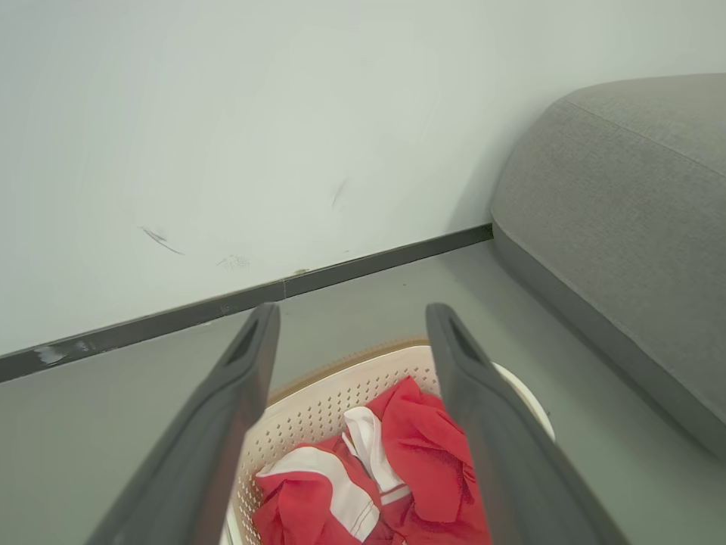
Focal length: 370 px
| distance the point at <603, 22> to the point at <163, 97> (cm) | 62.2 |
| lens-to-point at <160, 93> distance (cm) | 35.7 |
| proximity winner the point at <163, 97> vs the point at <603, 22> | point at <163, 97> |
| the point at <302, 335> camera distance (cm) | 56.5 |
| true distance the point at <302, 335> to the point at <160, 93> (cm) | 36.1 |
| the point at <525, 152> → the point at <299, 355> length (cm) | 46.0 |
